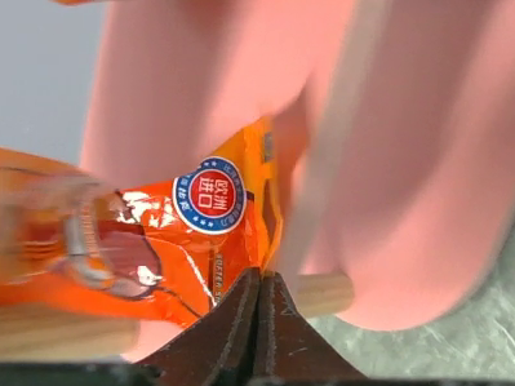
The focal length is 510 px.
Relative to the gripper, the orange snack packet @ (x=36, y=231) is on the left.
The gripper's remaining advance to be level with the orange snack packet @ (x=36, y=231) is 3 cm.
